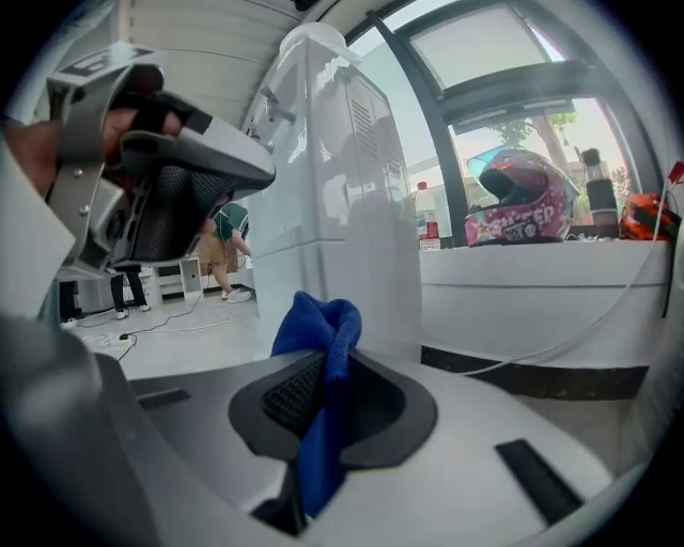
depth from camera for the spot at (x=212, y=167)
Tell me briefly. Around 76 mm.
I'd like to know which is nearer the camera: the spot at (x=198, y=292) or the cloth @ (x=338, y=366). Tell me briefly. The cloth @ (x=338, y=366), by the look of it.
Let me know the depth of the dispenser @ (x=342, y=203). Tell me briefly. That's 183 mm.
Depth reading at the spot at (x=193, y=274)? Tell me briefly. I'd say 2276 mm.
